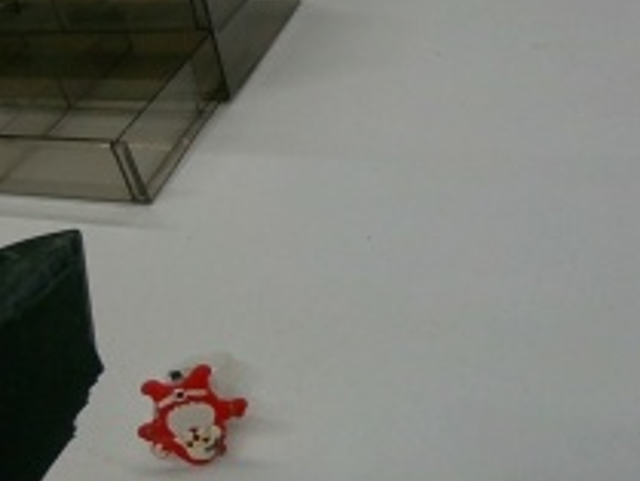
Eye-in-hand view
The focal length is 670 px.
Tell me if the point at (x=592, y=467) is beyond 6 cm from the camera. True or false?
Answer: true
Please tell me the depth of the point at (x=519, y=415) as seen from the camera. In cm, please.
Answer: about 17.5 cm
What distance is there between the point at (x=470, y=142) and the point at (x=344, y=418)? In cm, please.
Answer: about 14.1 cm
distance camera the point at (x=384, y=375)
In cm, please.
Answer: about 19.2 cm
